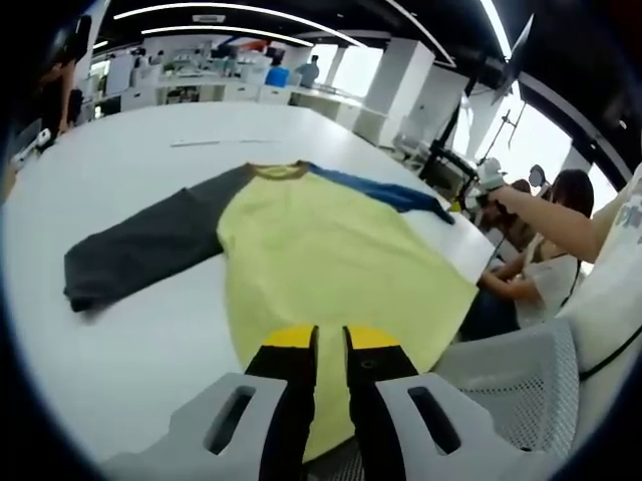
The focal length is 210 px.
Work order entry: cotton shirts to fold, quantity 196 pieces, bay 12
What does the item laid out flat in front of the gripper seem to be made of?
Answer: Soft fabric
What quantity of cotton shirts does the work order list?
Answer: 196 pieces
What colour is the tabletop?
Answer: White
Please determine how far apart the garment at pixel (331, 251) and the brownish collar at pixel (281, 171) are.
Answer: 20.9 centimeters
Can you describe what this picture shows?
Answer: A two-jawed gripper is held over a long-sleeved shirt spread out on a large table, with people and more tables in a bright room behind it.
